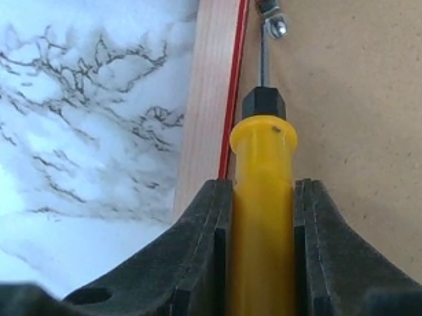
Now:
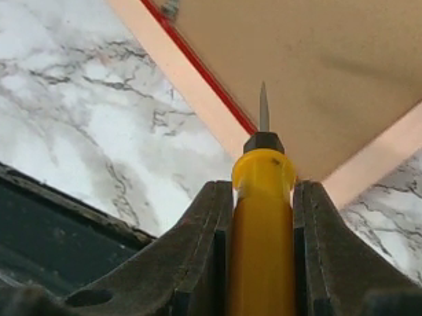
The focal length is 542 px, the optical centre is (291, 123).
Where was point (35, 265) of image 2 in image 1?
out of view
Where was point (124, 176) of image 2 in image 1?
out of view
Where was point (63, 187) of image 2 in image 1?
out of view
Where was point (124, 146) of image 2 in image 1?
out of view
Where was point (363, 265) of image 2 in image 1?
on the gripper
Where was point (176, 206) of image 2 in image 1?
out of view
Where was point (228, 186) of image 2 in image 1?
on the gripper
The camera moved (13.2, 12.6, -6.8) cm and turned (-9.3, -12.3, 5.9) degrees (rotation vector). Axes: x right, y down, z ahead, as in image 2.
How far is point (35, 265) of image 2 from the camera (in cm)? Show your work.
Same point in image 1: out of view, so can't triangulate
Depth by eye ~ 35.4 cm
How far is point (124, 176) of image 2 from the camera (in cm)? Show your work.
Same point in image 1: out of view, so can't triangulate
Depth by eye ~ 31.4 cm
